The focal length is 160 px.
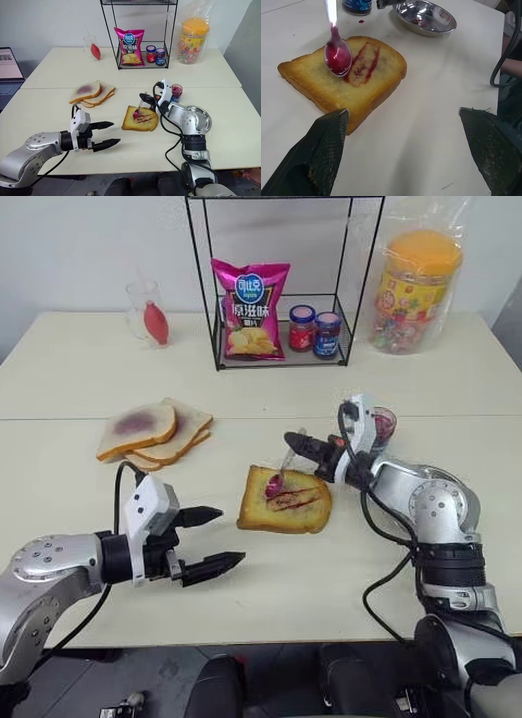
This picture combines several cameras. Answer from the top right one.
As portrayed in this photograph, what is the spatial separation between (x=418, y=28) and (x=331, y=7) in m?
0.192

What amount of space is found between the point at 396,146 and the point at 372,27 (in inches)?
9.29

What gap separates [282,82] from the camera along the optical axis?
0.186 metres

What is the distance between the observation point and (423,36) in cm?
32.8

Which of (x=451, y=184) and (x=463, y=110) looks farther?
(x=451, y=184)

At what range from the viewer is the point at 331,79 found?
17.8cm

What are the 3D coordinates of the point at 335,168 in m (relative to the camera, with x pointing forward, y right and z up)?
(0.077, -0.027, -0.033)

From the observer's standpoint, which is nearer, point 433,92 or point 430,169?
point 430,169

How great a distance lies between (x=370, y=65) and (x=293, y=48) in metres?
0.116

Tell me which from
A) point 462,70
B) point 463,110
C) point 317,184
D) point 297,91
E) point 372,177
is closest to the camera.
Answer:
point 317,184

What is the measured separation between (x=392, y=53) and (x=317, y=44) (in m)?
0.113

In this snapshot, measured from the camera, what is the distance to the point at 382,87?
0.189 m

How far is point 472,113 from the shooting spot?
8.6cm

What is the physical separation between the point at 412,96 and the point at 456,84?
0.087 metres

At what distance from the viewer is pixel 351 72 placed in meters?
0.191

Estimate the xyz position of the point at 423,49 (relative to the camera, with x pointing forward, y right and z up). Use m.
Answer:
(0.298, 0.061, 0.094)

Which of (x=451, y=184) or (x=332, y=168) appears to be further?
(x=451, y=184)

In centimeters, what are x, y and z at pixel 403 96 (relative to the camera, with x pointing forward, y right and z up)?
(21.4, 1.6, 0.4)

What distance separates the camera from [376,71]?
0.663ft

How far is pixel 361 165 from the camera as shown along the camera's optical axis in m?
0.150

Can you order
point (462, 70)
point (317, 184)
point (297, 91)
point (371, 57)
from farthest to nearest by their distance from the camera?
point (462, 70) > point (371, 57) > point (297, 91) > point (317, 184)

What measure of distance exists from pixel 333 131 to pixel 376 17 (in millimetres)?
318

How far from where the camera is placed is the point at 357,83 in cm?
18.2
